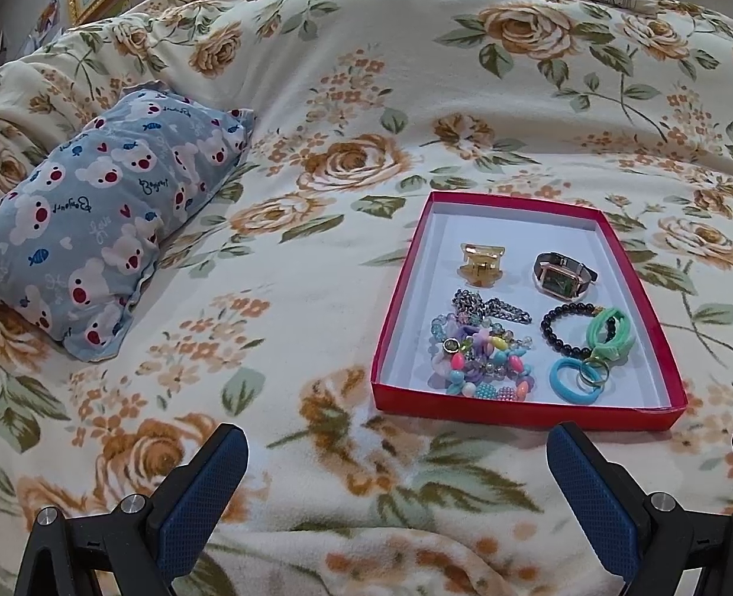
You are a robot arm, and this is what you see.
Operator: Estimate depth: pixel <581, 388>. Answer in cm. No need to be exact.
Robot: 22 centimeters.
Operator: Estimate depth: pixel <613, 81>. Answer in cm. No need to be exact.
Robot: 44 centimeters.
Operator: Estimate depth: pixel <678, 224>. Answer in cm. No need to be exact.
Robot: 34 centimeters.
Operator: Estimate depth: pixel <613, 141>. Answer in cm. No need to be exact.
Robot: 48 centimeters.
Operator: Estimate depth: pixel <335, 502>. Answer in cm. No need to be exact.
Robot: 21 centimeters.
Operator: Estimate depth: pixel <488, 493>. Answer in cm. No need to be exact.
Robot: 18 centimeters.
